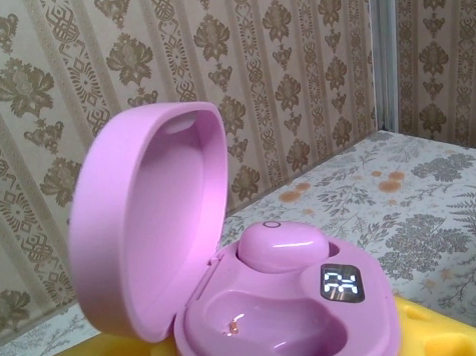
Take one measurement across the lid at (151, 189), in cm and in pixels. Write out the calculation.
Real size: about 3.8 cm
Opposite edges: (123, 334), (169, 103)
Apparent size = sqrt((169 - 123)^2 + (334 - 103)^2) = 236 px
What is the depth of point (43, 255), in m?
0.550
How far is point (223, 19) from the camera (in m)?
0.640
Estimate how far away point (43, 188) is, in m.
0.530
